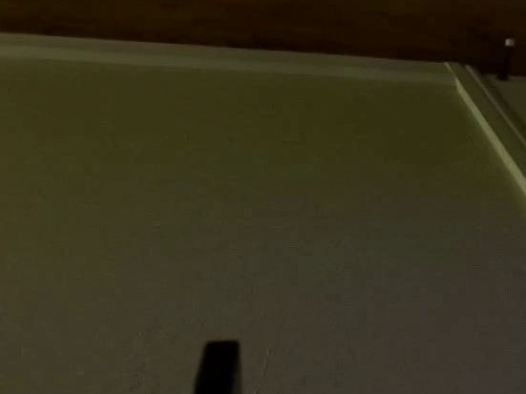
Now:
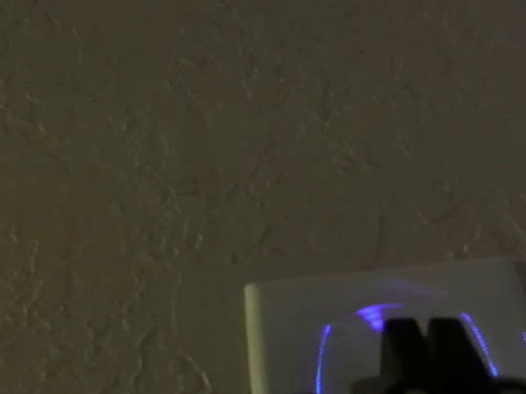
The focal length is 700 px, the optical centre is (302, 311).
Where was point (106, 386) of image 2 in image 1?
out of view
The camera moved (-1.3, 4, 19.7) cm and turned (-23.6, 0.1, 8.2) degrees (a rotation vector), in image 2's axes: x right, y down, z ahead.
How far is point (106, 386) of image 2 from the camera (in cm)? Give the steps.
In image 1: out of view, so can't triangulate
Depth by eye ≈ 19.2 cm
